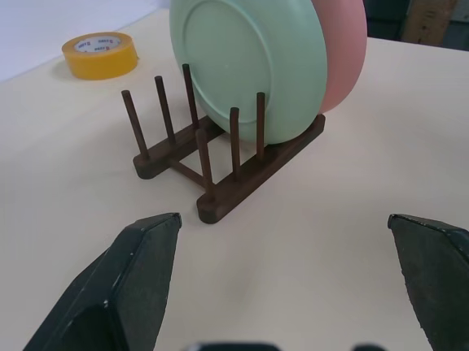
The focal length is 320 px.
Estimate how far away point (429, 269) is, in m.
0.08
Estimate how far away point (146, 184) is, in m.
0.32
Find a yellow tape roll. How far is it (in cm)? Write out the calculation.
Position in the image: (102, 55)
Edges: (67, 62), (135, 49)
Span in the image = √((135 - 67)² + (62 - 49)²) = 69 px
Physical span ≈ 9.9 cm
Depth = focal length × physical span / span in the image = 320 × 9.9 / 69 = 45.9 cm
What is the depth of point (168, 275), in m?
0.09
